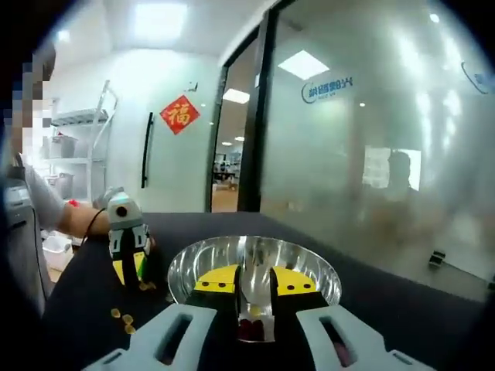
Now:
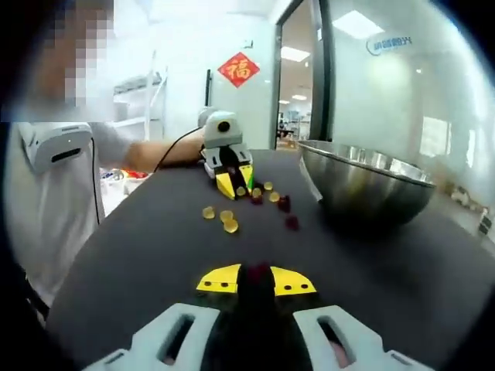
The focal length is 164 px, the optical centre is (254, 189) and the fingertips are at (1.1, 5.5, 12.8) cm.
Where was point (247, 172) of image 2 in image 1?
[139, 260]
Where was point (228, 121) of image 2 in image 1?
[125, 206]
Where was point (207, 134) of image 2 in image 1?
[110, 217]
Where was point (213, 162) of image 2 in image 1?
[114, 247]
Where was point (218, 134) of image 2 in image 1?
[118, 217]
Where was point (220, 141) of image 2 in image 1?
[122, 224]
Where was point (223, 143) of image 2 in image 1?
[125, 226]
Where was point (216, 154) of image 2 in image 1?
[119, 237]
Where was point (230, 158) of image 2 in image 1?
[129, 243]
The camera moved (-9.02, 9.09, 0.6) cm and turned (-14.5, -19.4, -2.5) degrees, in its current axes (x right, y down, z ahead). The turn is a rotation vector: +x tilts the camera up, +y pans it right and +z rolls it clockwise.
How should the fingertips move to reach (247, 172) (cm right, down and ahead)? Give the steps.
In image 1: (139, 260)
Lens distortion: too large to triangulate
Estimated depth ≈ 26.9 cm
Right of the camera = (x - centre x) * depth / focal length = (247 - 254) * 26.9 / 164 = -1.1 cm
Down from the camera = (y - centre y) * depth / focal length = (172 - 189) * 26.9 / 164 = -2.8 cm
Offset = (right, down, depth) - fingertips = (-1.1, -2.8, 26.9) - (1.1, 5.5, 12.8) = (-2.2, -8.3, 14.1) cm
Would closing now pinch that exact spot? no
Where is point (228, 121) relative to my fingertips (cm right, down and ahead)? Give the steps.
In image 1: (125, 206)
Lens distortion: too large to triangulate
Estimated depth ≈ 28.1 cm
Right of the camera ≈ -4.8 cm
Down from the camera ≈ -12.6 cm
Offset = (right, down, depth) - fingertips = (-4.8, -12.6, 28.1) - (1.1, 5.5, 12.8) = (-5.9, -18.1, 15.3) cm
Would closing now pinch that exact spot? no
